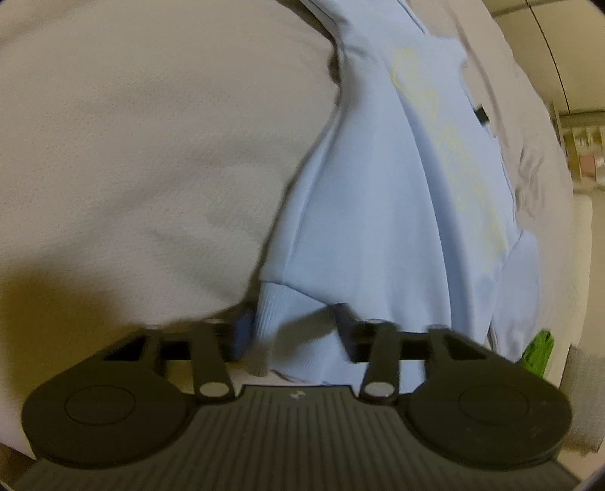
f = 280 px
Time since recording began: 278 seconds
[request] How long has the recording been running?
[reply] 278 seconds
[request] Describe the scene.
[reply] A light blue garment with faint yellow markings lies spread on a beige bed cover. A black two-fingered gripper is at the bottom of the view, and a small bright green object shows at the right. Shelves and a pale panelled surface are in the background.
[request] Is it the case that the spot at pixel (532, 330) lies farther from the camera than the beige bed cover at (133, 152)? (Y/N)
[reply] Y.
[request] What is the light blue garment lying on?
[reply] A beige bed cover
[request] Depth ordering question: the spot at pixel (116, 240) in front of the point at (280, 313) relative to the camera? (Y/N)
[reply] Y.
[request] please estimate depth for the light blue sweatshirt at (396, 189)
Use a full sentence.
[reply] In camera coordinates, the light blue sweatshirt at (396, 189) has a depth of 18.5cm.
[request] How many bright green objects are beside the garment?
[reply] One
